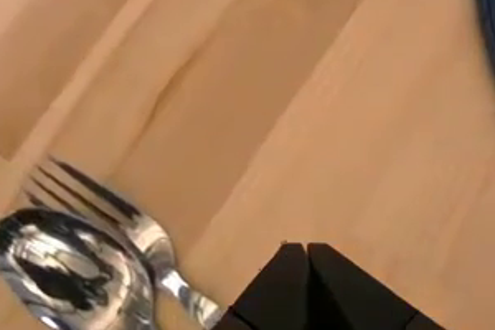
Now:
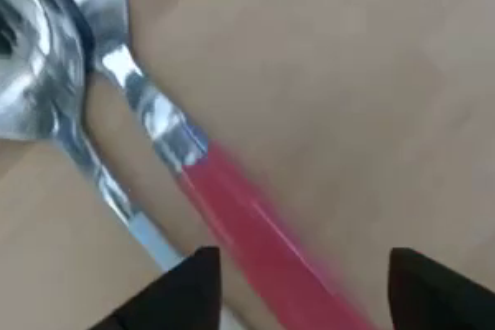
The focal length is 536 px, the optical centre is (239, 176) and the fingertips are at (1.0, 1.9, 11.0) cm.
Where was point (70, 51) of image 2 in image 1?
[142, 281]
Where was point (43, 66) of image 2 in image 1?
[127, 293]
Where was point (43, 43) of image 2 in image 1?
[126, 280]
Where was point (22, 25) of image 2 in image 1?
[114, 273]
